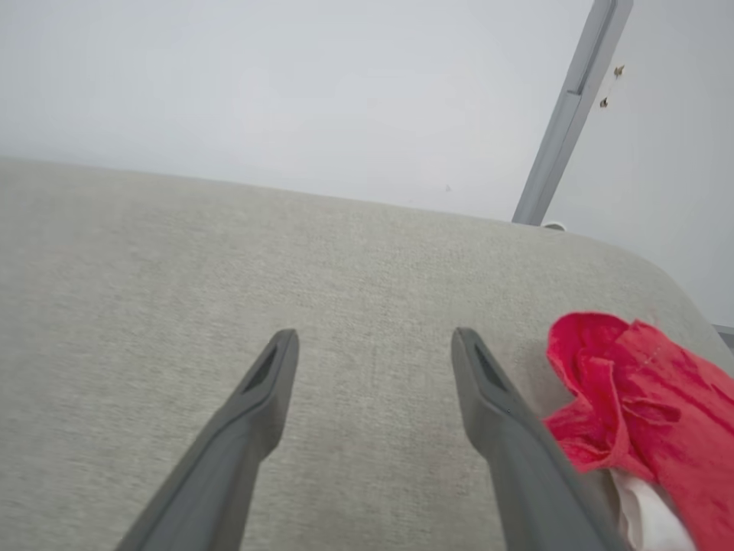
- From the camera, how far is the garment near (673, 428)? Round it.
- 15 cm, roughly.
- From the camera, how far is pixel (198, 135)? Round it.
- 54 cm, roughly.
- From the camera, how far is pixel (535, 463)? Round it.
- 7 cm, roughly.
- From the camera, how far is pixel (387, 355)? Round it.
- 22 cm, roughly.
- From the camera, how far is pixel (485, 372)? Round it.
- 9 cm, roughly.
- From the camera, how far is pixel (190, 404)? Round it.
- 18 cm, roughly.
